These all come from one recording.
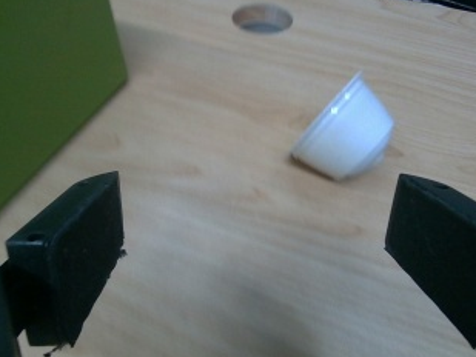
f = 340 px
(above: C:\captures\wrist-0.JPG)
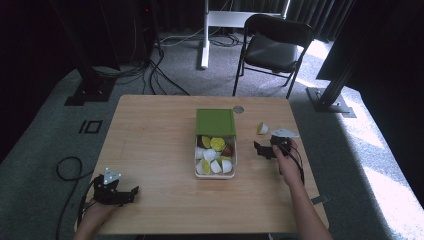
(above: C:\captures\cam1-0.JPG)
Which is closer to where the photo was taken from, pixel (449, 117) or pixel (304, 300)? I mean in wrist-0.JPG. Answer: Pixel (304, 300).
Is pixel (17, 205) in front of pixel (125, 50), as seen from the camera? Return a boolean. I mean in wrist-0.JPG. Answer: True
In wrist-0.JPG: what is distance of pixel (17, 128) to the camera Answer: 0.15 m.
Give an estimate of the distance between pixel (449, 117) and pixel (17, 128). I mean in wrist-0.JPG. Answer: 0.24 m.
